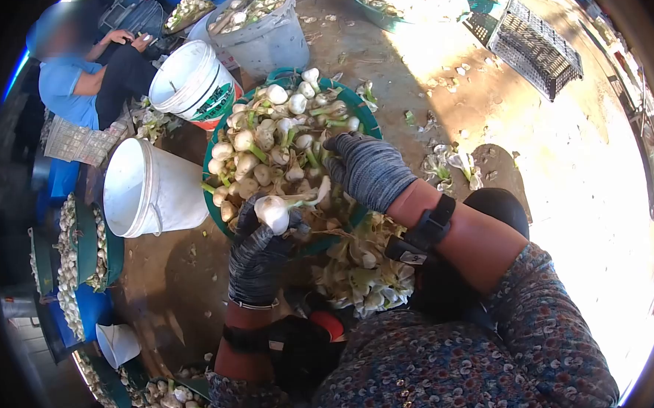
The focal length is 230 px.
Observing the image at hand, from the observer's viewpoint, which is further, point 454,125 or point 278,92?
point 454,125

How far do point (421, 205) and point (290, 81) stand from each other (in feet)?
1.93

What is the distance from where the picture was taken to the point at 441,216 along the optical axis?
0.766 feet

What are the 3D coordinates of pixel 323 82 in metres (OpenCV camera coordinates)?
(-0.011, -0.356, 0.600)

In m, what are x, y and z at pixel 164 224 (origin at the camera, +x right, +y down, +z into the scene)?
(-0.519, 0.059, 0.592)

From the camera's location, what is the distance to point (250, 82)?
855 millimetres

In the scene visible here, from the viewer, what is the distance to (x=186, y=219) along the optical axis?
2.267ft

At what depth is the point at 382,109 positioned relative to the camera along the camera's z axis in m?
0.73

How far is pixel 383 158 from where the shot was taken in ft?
0.87

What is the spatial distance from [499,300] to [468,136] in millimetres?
647

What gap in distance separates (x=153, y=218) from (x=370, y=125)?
25.72 inches

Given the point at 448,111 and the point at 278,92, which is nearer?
the point at 278,92

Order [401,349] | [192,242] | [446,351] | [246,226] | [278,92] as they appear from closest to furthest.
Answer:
[446,351], [401,349], [246,226], [278,92], [192,242]

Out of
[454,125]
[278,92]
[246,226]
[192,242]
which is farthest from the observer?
[192,242]

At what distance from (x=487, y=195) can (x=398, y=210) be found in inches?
7.63

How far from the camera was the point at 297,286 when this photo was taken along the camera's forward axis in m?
0.70

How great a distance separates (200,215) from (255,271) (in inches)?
25.37

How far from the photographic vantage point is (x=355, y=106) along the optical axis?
0.59 meters

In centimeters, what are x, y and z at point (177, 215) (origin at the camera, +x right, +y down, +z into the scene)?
(-49.0, 3.2, 63.1)

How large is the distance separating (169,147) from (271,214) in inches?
39.11

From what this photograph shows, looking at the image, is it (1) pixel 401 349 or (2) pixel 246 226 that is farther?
(2) pixel 246 226

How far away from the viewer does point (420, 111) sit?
706 millimetres

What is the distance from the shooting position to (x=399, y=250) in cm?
26.8
